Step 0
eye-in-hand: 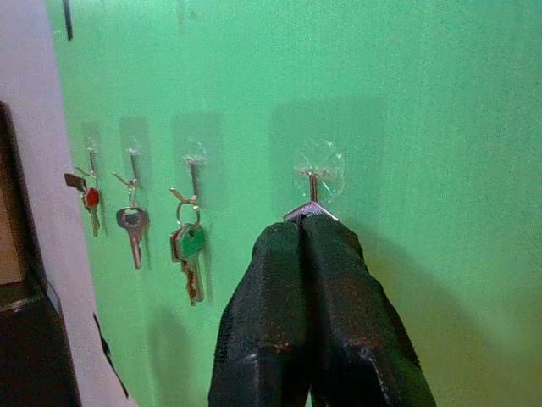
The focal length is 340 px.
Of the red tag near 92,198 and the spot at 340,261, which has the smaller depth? The spot at 340,261.
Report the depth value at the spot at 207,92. 16.8 centimetres.
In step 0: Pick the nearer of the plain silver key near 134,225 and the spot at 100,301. The plain silver key near 134,225.
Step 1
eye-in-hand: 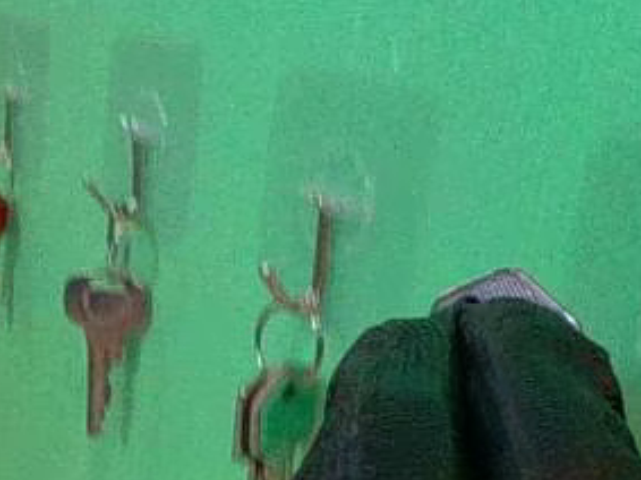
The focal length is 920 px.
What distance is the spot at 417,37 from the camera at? 17.1 centimetres.
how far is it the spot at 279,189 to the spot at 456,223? 5.5 centimetres.
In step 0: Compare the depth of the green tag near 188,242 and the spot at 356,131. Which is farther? The green tag near 188,242.
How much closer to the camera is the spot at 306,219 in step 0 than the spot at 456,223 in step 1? 6.1 centimetres.
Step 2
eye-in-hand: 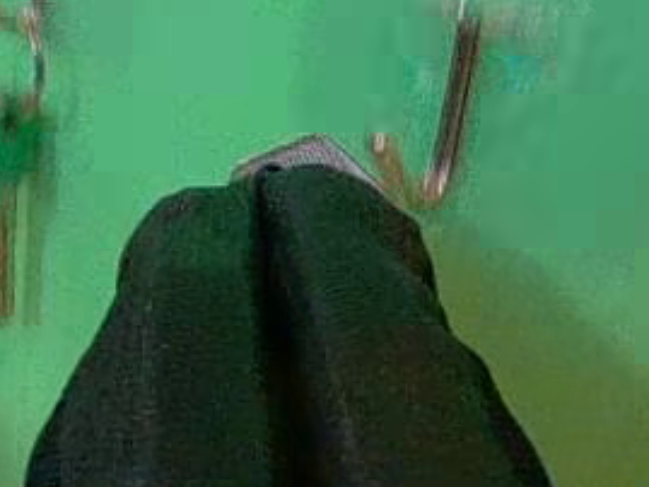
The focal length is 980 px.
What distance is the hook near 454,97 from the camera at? 12.1 centimetres.
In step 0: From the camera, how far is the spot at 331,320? 6.1 centimetres.
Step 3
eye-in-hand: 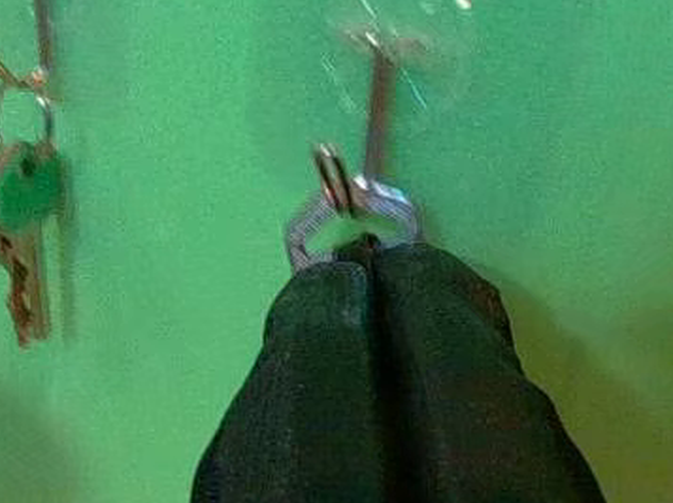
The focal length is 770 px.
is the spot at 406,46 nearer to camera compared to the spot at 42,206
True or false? True.
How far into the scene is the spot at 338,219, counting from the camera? 11.7 centimetres.
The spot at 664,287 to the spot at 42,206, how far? 12.6 centimetres.
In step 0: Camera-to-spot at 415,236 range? 10.4 centimetres.
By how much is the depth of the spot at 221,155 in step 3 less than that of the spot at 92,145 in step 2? 3.9 centimetres.
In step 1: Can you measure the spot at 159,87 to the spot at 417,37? 10.0 centimetres.
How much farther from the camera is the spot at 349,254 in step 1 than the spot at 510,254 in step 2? 6.6 centimetres.
